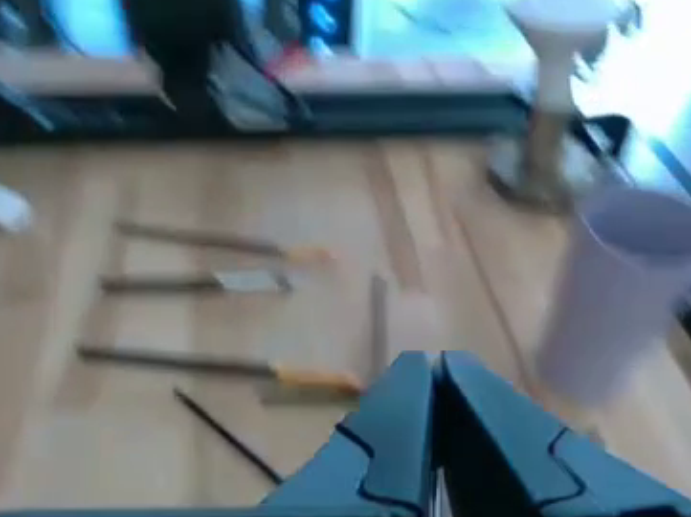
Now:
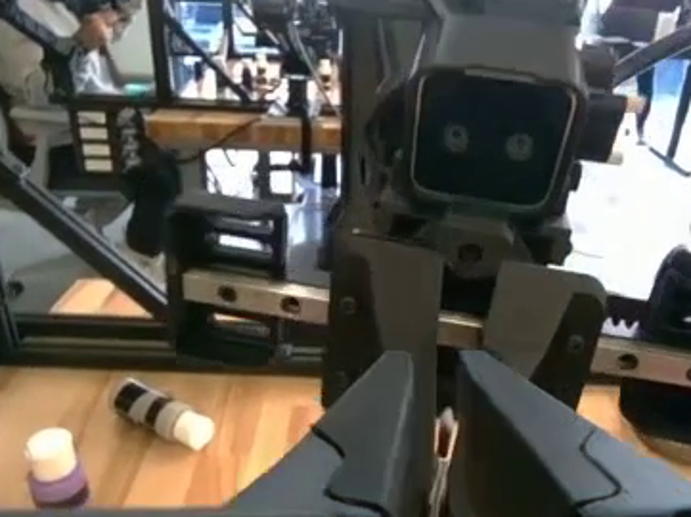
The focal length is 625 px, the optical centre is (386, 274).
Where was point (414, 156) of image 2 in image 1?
moved
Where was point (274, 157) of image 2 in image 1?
out of view
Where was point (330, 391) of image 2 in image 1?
moved
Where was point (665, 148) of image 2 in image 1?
out of view
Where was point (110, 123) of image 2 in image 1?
out of view
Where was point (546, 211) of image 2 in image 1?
moved
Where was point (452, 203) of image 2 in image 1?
moved
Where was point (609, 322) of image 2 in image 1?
moved
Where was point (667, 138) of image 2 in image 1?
out of view
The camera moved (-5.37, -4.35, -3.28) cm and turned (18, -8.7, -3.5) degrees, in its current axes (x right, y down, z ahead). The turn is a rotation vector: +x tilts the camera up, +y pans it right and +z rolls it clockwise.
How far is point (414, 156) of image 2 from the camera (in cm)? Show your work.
In image 1: it moved, so can't triangulate
Depth by eye ≈ 18.1 cm
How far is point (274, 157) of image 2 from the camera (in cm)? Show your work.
In image 1: out of view, so can't triangulate
Depth by eye ≈ 178.4 cm
